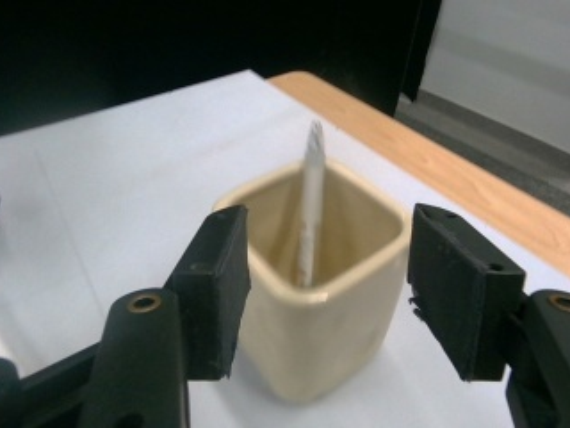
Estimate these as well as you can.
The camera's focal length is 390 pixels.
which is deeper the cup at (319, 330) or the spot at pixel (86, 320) The spot at pixel (86, 320)
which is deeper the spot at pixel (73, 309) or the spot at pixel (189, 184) The spot at pixel (189, 184)
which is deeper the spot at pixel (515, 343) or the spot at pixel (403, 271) The spot at pixel (403, 271)
